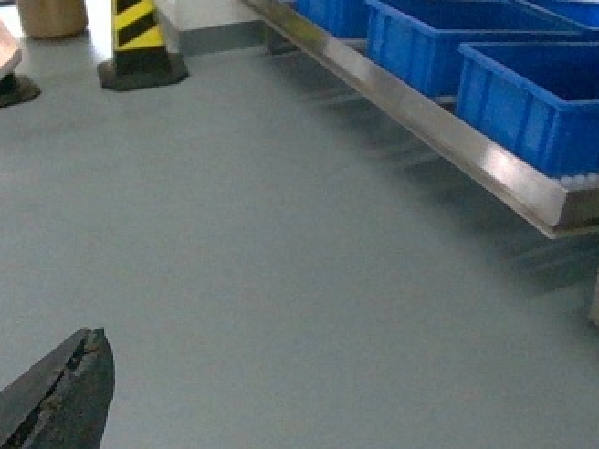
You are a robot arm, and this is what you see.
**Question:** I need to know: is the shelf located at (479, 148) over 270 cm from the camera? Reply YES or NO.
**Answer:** NO

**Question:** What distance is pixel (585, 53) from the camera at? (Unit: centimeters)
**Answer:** 169 cm

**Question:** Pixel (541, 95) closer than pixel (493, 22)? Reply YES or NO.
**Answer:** YES

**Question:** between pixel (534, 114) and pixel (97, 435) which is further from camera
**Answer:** pixel (534, 114)

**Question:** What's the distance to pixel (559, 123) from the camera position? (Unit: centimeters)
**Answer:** 131 cm

